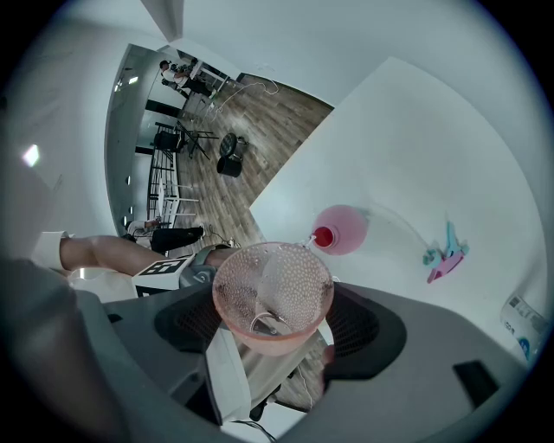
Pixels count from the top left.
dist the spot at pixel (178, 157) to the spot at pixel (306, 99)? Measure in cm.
508.0
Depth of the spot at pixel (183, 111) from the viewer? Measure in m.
3.842
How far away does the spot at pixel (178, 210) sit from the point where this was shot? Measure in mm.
3736
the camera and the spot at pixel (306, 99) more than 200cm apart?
No.
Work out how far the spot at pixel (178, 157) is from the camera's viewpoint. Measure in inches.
160.4
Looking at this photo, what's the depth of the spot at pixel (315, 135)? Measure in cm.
27.8
